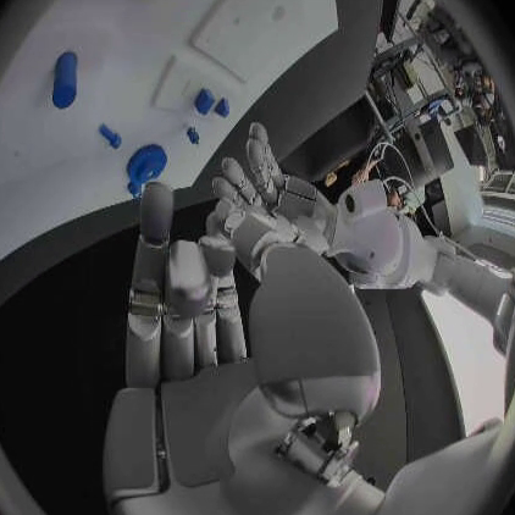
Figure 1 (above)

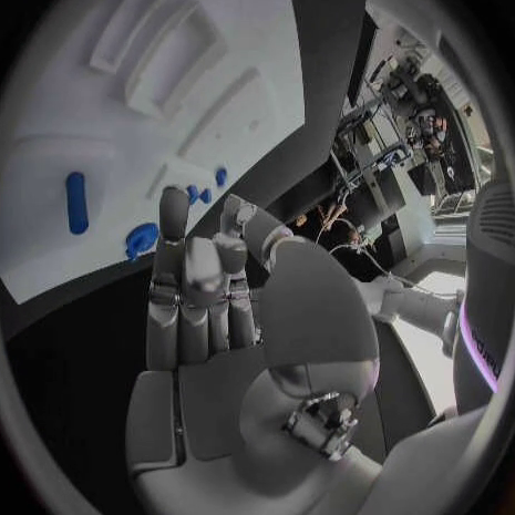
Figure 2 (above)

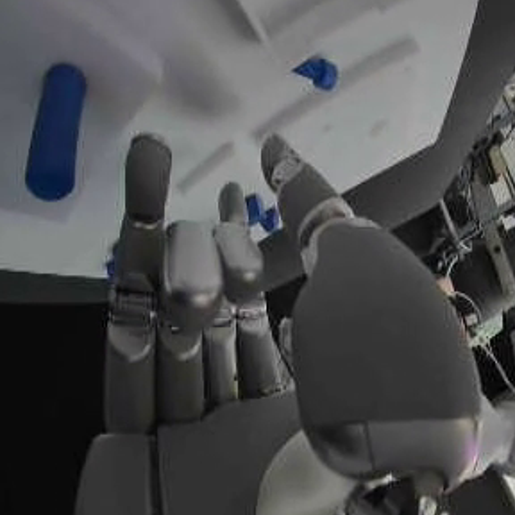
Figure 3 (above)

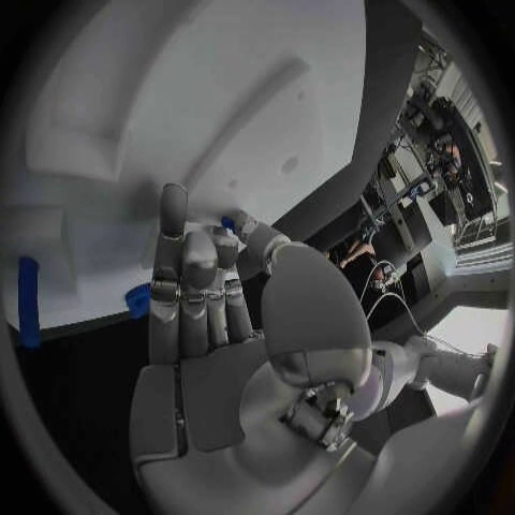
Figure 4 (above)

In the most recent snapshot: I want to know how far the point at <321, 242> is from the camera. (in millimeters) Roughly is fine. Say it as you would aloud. One thousand four hundred sixty-two millimetres
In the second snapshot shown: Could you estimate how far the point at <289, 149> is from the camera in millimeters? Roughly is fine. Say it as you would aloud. Three hundred eleven millimetres
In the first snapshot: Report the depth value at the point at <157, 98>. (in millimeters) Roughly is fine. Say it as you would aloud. One hundred twenty-five millimetres
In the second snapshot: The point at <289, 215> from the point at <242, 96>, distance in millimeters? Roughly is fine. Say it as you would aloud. One thousand six hundred thirty-three millimetres
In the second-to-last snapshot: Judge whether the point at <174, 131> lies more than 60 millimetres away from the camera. Yes
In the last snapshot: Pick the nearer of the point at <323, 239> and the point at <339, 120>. The point at <339, 120>
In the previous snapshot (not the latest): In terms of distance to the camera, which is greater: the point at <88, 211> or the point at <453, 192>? The point at <453, 192>
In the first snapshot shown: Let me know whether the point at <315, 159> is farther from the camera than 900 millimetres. Yes
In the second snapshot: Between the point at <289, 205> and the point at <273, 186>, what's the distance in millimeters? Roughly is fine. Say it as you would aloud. One thousand one hundred ninety-nine millimetres
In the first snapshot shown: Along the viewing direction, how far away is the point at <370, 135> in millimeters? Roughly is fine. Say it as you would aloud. One thousand fourteen millimetres
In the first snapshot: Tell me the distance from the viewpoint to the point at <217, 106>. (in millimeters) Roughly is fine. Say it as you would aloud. One hundred ninety-one millimetres
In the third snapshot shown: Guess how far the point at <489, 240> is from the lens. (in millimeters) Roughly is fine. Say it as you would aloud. Eight hundred fifteen millimetres
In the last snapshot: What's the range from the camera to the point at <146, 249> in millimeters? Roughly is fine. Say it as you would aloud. One hundred ten millimetres
